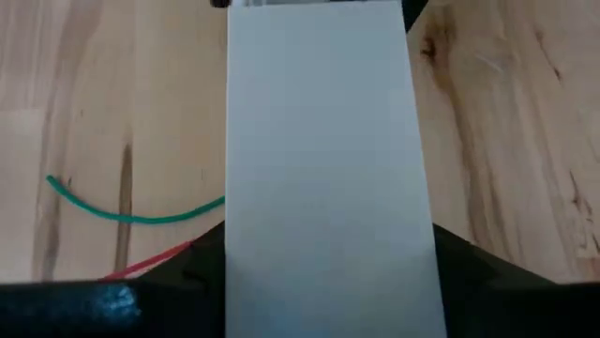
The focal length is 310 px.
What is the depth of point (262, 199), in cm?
7.2
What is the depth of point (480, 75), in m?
0.125
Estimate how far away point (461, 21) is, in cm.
13.0
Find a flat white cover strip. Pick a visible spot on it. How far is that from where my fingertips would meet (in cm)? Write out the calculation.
Where the fingertips would meet: at (328, 221), depth ≈ 10.9 cm
Flat white cover strip: at (323, 169), depth ≈ 7.3 cm
Ahead = object depth - fingertip depth = 7.3 - 10.9 = -3.6 cm
Right of the fingertips ≈ -0.4 cm
Down from the fingertips ≈ -1.8 cm
Distance = √(ahead² + right² + down²) = √((-3.6)² + (-0.4)² + (-1.8)²) = 4.0 cm
